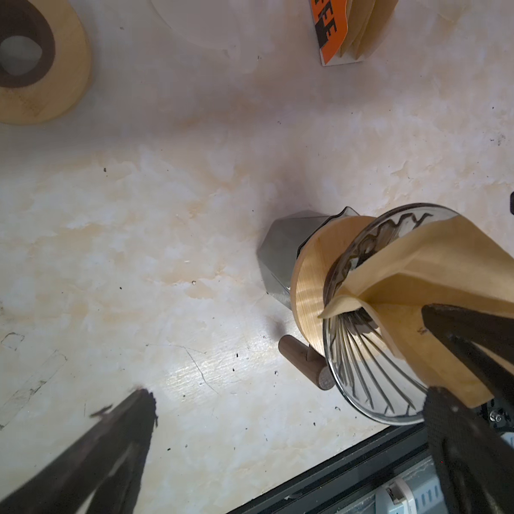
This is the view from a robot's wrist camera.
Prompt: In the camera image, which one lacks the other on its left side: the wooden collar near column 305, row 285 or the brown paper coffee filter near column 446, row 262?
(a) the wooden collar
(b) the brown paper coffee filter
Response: a

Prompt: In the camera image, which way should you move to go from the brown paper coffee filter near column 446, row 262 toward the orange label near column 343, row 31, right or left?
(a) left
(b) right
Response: a

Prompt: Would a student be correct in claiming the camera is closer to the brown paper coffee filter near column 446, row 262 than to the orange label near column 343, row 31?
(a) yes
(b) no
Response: a

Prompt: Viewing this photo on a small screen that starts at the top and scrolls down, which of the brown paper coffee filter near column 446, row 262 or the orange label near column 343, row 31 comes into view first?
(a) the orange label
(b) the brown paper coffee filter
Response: a

